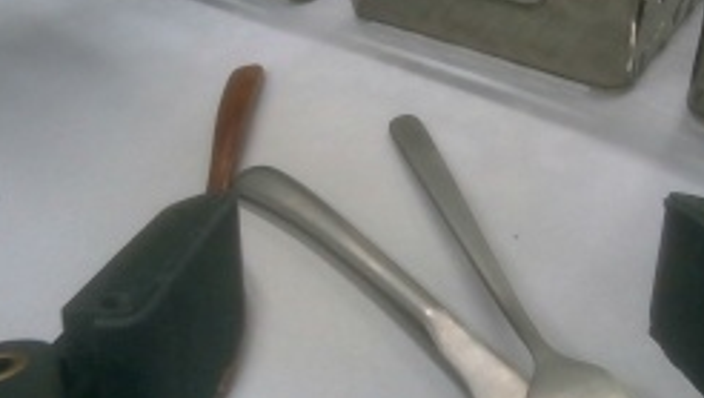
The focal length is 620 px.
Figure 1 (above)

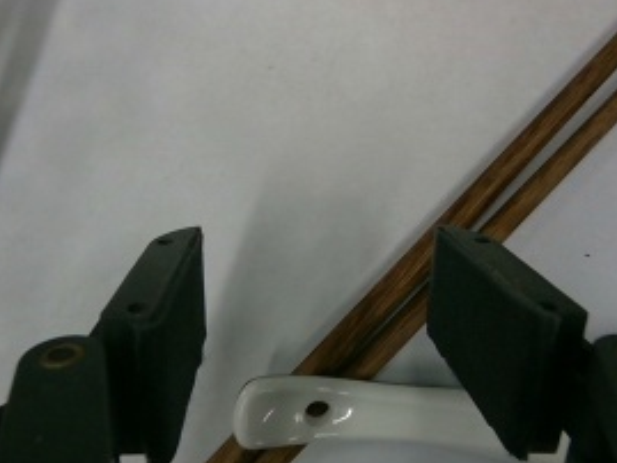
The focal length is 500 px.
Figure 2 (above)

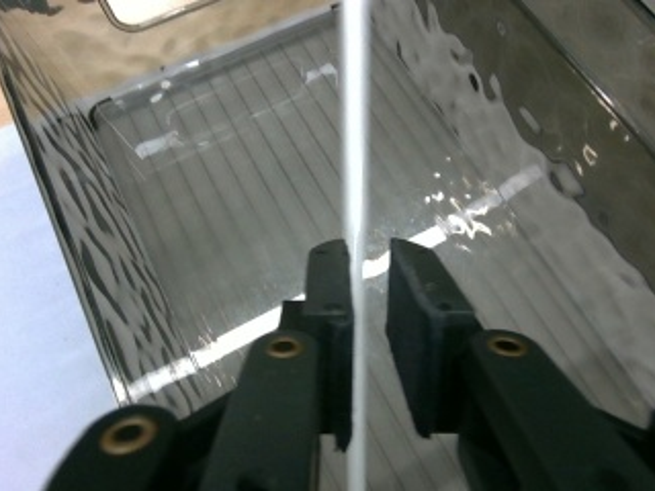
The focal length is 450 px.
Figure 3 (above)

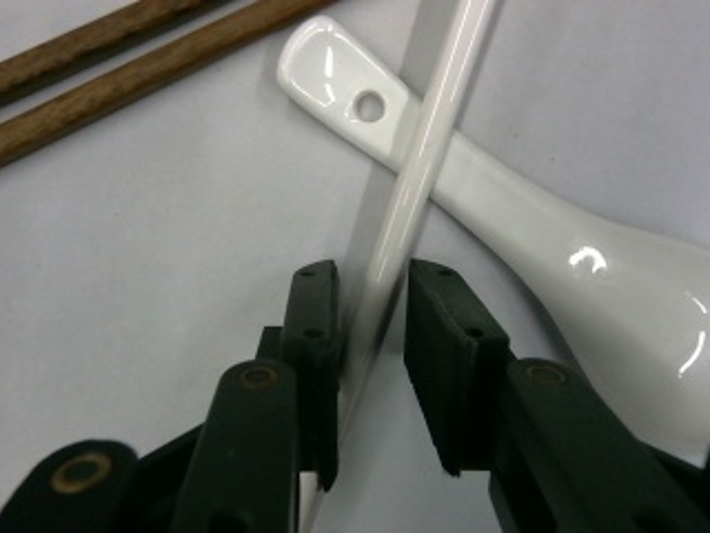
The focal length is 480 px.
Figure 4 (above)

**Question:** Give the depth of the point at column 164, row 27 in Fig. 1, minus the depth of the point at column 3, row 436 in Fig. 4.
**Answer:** 0.250 metres.

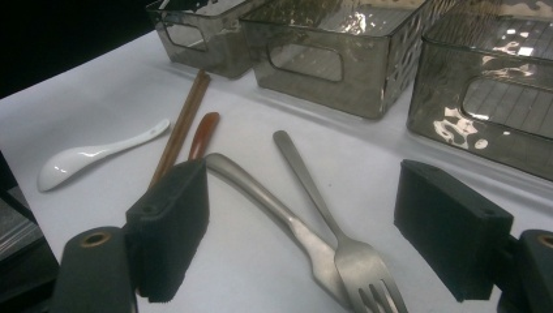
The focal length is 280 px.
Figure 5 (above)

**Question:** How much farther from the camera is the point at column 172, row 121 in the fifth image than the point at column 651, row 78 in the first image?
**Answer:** 0.065 metres.

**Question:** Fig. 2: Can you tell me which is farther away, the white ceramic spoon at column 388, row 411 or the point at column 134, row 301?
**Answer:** The white ceramic spoon at column 388, row 411.

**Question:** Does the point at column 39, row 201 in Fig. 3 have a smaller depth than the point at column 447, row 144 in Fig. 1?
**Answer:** Yep.

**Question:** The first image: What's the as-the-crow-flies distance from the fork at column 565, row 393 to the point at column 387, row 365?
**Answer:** ~0.058 metres.

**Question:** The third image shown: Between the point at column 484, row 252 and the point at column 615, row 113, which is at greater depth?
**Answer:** The point at column 484, row 252.

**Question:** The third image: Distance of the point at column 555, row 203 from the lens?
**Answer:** ~0.167 metres.

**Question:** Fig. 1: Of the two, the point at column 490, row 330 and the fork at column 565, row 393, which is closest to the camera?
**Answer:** The fork at column 565, row 393.

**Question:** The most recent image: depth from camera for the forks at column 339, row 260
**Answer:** ~0.147 metres.

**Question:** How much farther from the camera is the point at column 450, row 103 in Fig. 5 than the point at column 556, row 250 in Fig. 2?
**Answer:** 0.058 metres.

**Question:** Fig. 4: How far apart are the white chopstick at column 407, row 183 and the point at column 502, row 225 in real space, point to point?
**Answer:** ~0.023 metres.

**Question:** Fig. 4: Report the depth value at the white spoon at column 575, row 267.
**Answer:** ~0.105 metres.

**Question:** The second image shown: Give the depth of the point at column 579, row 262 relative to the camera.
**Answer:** ~0.135 metres.

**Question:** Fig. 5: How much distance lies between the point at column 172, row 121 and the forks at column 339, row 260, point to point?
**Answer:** ~0.235 metres.

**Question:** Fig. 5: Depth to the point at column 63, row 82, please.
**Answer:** ~0.430 metres.

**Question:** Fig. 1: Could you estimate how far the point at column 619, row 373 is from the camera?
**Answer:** ~0.168 metres.

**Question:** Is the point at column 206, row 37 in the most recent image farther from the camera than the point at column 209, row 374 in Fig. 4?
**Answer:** Yep.

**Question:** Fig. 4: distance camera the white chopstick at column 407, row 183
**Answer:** ~0.106 metres.

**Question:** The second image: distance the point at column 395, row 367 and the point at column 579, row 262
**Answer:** ~0.056 metres.

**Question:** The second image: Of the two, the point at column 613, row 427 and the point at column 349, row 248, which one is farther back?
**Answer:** The point at column 349, row 248.

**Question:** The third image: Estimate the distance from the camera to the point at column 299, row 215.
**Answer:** ~0.195 metres.

